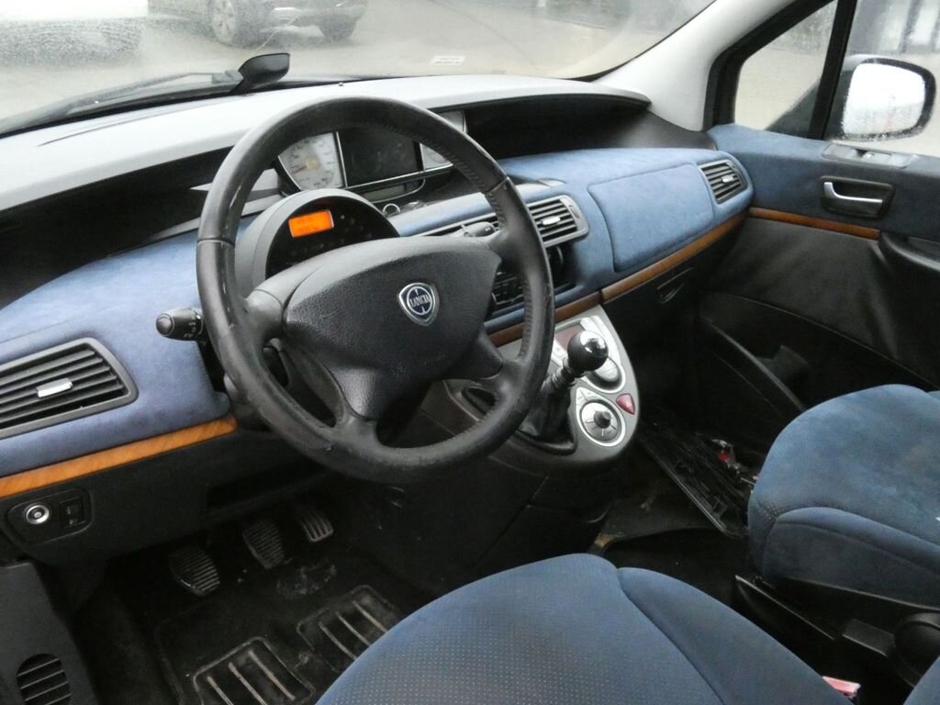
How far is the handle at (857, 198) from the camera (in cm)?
163.0
